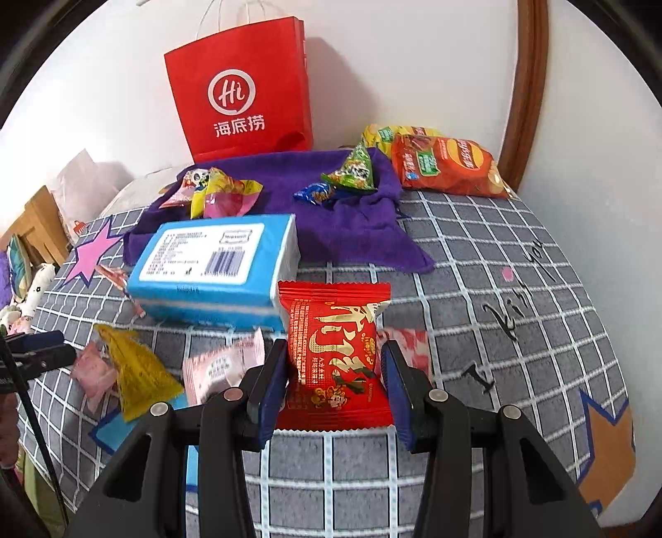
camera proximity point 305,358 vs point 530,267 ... Point 305,358.
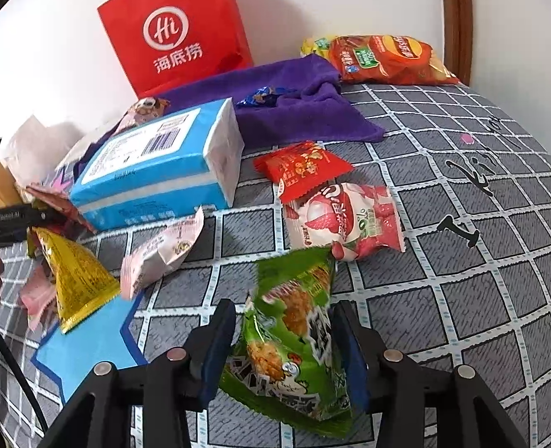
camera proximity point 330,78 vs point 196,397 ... Point 196,397.
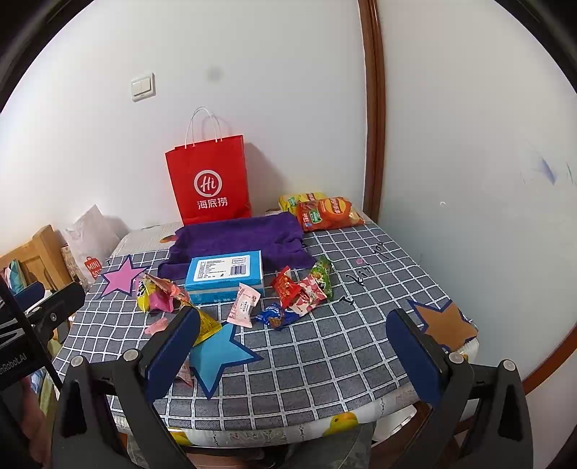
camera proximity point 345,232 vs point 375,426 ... Point 375,426.
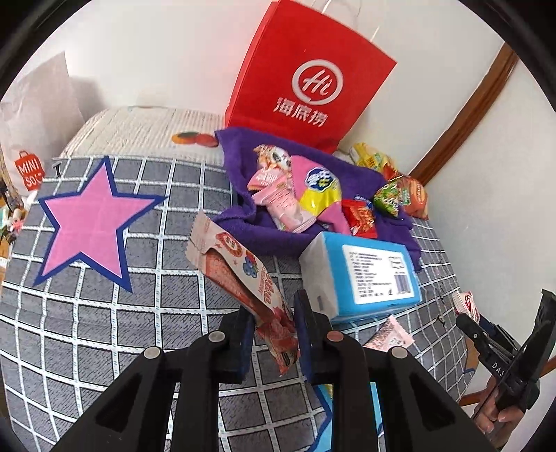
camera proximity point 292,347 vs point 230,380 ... Point 230,380.
